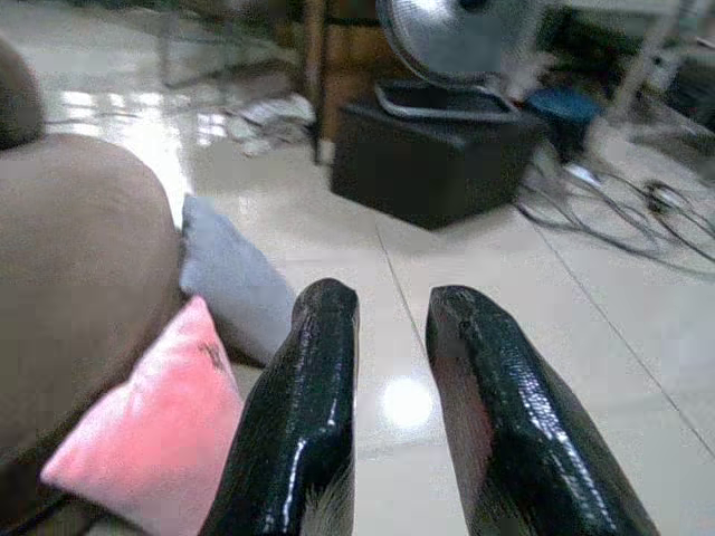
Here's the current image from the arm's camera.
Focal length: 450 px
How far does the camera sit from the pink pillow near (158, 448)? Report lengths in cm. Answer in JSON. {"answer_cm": 54.5}
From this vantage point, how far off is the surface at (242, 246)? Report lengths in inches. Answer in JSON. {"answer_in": 32.2}
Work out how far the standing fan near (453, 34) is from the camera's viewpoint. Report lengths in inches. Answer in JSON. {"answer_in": 42.0}
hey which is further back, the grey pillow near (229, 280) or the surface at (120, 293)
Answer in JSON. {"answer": "grey pillow near (229, 280)"}
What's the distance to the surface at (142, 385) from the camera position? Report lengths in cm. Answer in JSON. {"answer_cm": 54.2}
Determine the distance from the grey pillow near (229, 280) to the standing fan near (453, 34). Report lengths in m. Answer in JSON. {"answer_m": 0.786}
